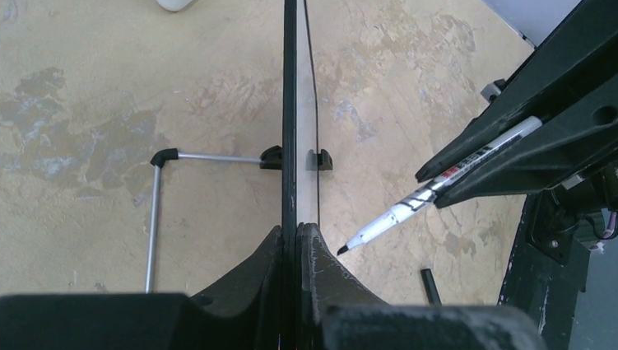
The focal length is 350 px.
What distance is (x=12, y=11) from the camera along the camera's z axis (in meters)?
0.313

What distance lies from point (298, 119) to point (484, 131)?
0.304 ft

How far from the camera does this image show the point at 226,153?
13.61 inches

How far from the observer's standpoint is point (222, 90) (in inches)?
14.25

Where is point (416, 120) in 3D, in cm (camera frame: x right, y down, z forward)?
(13.7, -6.9, 44.6)

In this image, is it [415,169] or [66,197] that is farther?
[415,169]

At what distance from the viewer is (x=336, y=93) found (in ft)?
1.353

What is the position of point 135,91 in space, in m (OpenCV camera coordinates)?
(-0.162, -0.078, 0.331)

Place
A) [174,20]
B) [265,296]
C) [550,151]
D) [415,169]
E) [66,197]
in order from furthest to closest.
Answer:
1. [415,169]
2. [174,20]
3. [66,197]
4. [550,151]
5. [265,296]

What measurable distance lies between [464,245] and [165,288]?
12.99 inches

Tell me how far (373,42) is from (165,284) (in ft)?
1.207

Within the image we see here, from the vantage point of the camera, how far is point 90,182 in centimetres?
29.7

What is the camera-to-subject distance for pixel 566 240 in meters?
0.471

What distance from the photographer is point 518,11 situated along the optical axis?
23.00 inches

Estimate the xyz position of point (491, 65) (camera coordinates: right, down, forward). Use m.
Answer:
(0.280, -0.167, 0.530)

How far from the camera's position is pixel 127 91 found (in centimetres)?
32.8

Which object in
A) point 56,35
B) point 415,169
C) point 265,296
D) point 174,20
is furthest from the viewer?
point 415,169

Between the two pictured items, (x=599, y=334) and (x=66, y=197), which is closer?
(x=66, y=197)

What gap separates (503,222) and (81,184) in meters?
0.472

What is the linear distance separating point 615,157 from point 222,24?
1.183 ft

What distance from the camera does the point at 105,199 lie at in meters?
0.298

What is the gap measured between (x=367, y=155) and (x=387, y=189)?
4.4 centimetres
